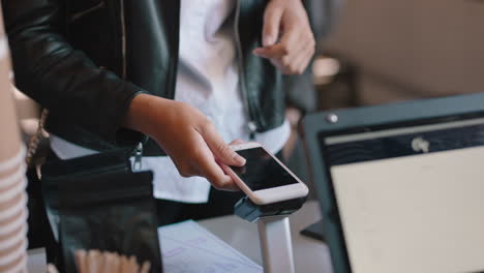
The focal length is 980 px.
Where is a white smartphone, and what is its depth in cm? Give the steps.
Pixel: (265, 176)
Endpoints: (232, 147), (302, 196)
Span in the image = sqrt((302 - 232)**2 + (196 - 147)**2) = 85 px
Physical span ~ 11.2 cm
Depth = focal length * physical span / span in the image = 980 * 11.2 / 85 = 129.1 cm
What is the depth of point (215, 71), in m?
1.732
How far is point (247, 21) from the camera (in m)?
1.739
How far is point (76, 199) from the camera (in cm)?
121.2
